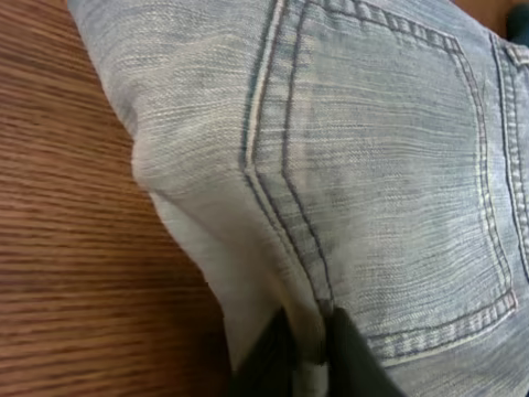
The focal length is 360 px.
**left/right + up/down from the gripper's centerline to the jeans near (364, 160)
(in cm) Roughly is fine. Use signs: + is left and up.**
(-2, 3)

**Teleop check — nudging the hand 2 centimeters forward, would it still be short of the jeans near (364, 160)? Return a boolean.**
true

